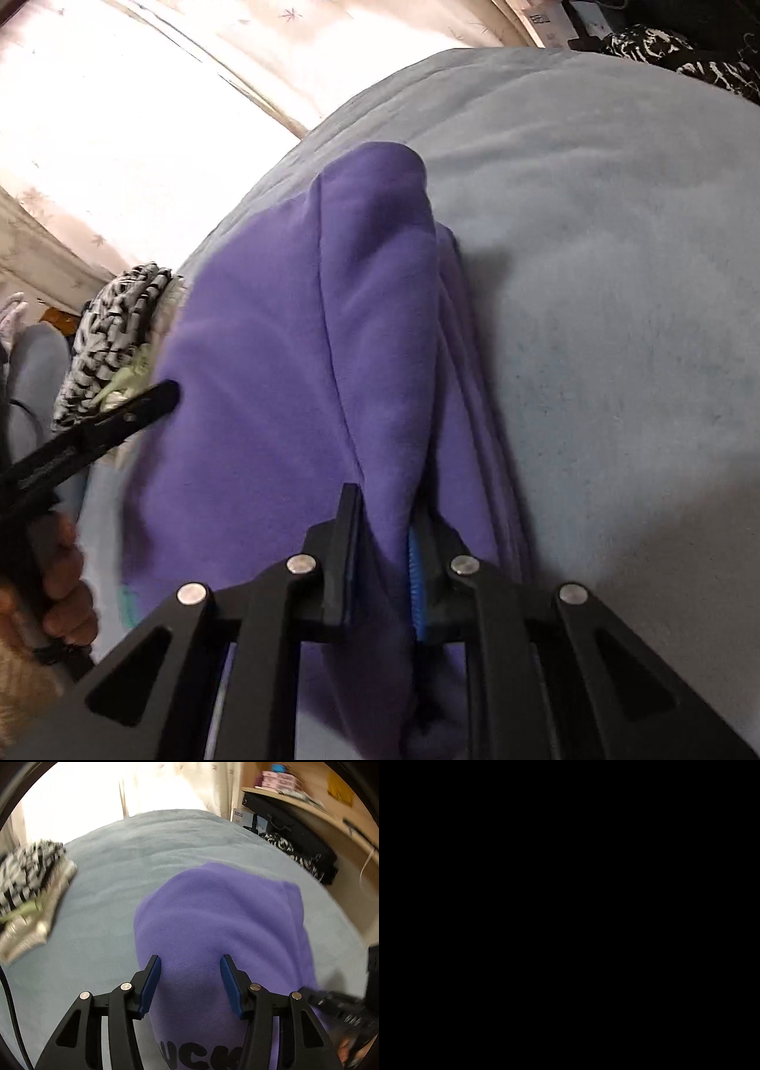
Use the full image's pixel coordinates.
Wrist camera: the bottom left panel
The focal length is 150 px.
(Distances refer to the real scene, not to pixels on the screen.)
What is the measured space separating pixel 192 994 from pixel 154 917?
0.076 meters

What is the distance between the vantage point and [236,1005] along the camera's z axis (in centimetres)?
6.7

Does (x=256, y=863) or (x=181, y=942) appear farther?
(x=256, y=863)

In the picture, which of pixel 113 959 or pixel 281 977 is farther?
pixel 113 959

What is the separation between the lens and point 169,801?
0.775 meters

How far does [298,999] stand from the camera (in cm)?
5.4

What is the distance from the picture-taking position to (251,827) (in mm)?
801

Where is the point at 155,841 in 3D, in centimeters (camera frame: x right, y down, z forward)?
(-11.2, -27.3, 42.2)

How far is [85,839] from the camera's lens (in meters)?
0.525

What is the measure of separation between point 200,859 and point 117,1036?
37.7 cm

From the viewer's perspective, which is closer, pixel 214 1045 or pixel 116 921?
pixel 214 1045

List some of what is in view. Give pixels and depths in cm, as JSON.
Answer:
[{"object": "bed", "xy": [99, 942], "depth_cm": 20.4}]

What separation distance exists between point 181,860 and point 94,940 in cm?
27.1

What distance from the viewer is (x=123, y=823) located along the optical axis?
61.6 cm

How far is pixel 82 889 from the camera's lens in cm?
28.5

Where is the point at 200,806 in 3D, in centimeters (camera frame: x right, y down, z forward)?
(8.2, -86.8, 82.3)

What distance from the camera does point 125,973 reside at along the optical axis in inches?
7.01

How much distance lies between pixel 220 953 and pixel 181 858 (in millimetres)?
307
